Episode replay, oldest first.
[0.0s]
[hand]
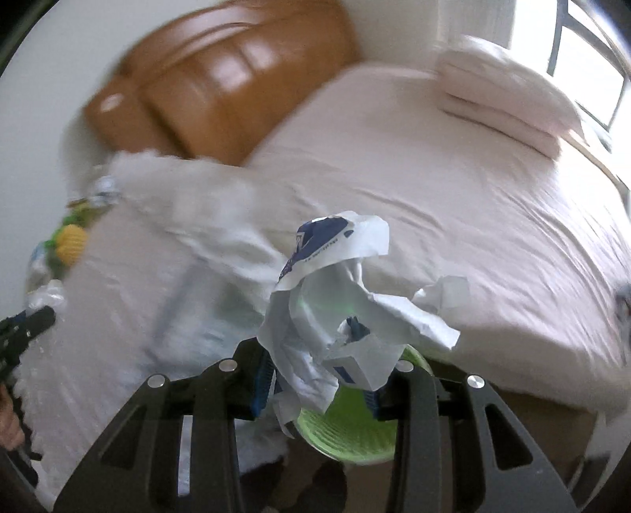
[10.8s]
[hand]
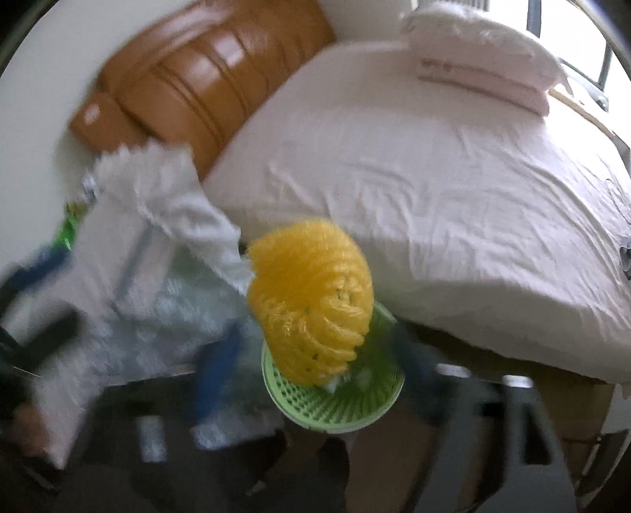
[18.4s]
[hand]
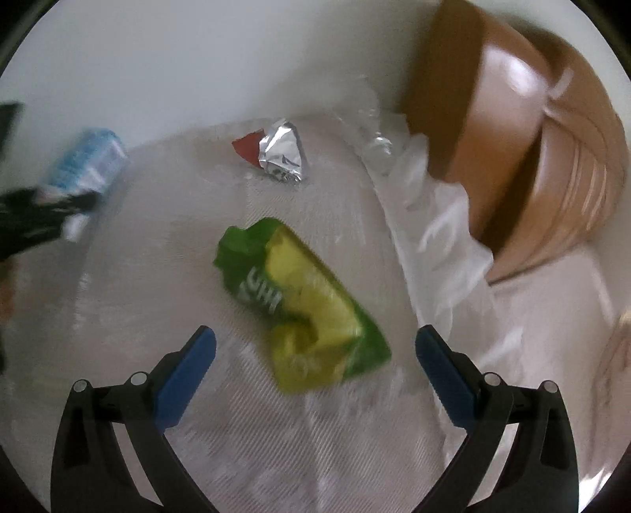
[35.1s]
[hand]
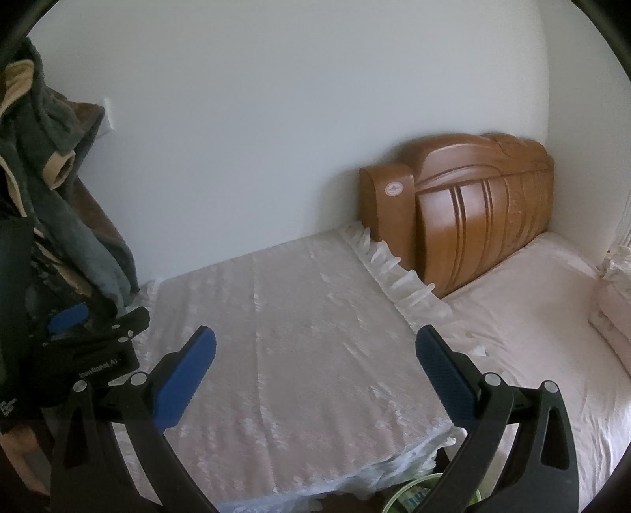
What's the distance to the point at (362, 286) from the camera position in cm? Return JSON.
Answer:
{"result_cm": 52.2}
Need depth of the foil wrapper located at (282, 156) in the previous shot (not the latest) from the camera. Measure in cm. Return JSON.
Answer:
{"result_cm": 16.9}
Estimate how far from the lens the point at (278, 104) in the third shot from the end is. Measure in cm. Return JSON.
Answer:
{"result_cm": 81.0}
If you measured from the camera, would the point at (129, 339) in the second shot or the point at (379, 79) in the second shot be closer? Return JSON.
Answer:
{"result": "point at (129, 339) in the second shot"}
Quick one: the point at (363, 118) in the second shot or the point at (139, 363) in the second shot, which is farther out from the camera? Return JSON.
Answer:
{"result": "point at (363, 118) in the second shot"}
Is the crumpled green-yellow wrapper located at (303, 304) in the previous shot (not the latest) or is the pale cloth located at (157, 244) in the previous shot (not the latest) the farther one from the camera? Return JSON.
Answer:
{"result": "pale cloth"}
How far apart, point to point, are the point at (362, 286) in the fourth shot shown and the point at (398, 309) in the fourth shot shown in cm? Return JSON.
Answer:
{"result_cm": 10.0}
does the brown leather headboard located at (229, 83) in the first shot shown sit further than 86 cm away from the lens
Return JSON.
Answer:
{"result": false}
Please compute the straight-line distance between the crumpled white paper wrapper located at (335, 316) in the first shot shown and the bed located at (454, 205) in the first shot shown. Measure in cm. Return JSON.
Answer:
{"result_cm": 64.4}
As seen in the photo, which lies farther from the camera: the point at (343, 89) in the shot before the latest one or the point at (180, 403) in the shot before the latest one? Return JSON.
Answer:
{"result": "point at (343, 89) in the shot before the latest one"}
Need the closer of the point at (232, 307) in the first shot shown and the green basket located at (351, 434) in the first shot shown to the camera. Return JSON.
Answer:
{"result": "point at (232, 307) in the first shot shown"}
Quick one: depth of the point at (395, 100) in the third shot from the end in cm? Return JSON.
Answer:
{"result_cm": 68.7}
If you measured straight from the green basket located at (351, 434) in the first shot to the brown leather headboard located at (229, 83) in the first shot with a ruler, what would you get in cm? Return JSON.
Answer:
{"result_cm": 102.1}
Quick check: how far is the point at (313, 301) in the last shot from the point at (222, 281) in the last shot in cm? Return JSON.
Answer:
{"result_cm": 24.7}
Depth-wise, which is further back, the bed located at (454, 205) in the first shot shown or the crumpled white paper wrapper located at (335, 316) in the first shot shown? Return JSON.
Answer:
{"result": "bed"}
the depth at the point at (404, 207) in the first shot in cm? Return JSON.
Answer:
{"result_cm": 58.9}
